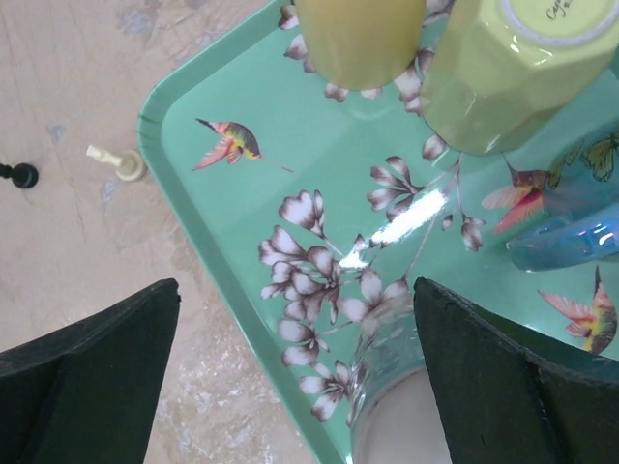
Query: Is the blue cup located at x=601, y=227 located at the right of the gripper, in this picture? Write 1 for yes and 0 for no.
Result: 1
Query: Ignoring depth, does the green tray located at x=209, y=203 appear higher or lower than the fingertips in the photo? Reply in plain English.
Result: The green tray located at x=209, y=203 is higher in the photo.
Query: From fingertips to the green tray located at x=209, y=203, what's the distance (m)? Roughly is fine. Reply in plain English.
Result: The distance from the fingertips to the green tray located at x=209, y=203 is 0.18 metres.
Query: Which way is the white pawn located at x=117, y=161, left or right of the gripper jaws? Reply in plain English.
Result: The white pawn located at x=117, y=161 is positioned to the gripper's left.
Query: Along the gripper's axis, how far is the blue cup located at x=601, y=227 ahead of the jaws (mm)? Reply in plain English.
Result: The gripper's remaining advance to be level with the blue cup located at x=601, y=227 is 42 millimetres.
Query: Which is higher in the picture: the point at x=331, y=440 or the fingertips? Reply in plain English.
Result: In the picture, the fingertips appear higher than the point at x=331, y=440.
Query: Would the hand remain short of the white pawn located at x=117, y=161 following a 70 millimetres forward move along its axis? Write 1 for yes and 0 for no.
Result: 1
